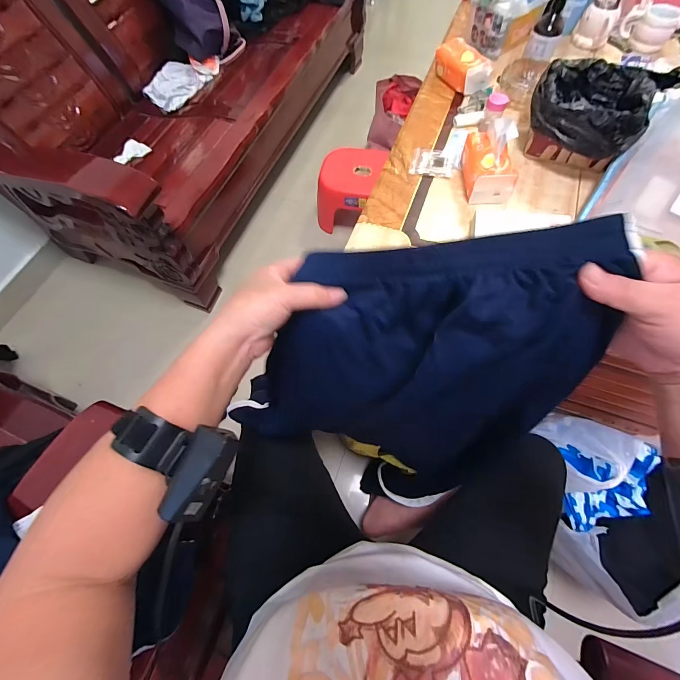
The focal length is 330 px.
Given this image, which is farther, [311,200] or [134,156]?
[311,200]

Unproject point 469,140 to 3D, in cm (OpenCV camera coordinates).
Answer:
(29.0, -44.6, 73.5)

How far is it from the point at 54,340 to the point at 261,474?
1218 millimetres

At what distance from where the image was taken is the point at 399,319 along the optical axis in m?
0.316

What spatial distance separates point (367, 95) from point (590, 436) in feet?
6.072

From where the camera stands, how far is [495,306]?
0.258 metres

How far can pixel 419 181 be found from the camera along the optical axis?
2.574 ft

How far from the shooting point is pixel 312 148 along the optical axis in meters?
1.506

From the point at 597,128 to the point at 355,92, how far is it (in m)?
1.414

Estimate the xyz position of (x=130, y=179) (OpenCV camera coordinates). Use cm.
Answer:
(-46.9, -35.9, 73.6)

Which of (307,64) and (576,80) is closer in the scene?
(576,80)

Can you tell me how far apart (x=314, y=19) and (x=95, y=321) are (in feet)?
5.094

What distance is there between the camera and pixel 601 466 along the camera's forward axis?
2.147 ft

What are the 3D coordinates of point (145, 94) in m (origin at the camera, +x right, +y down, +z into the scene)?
(-0.693, -0.876, 1.175)

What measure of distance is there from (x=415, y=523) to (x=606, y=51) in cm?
142.4

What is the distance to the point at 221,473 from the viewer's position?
251mm

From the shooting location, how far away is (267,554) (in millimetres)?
491

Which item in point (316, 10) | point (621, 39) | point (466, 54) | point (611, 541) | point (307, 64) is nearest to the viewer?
point (611, 541)

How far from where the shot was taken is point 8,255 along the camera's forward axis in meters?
1.239

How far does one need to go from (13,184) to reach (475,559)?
4.362 feet

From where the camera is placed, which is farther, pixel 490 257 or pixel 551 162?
pixel 551 162

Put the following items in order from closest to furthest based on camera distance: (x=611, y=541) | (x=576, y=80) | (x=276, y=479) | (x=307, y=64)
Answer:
1. (x=276, y=479)
2. (x=611, y=541)
3. (x=576, y=80)
4. (x=307, y=64)

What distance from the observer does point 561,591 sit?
795mm
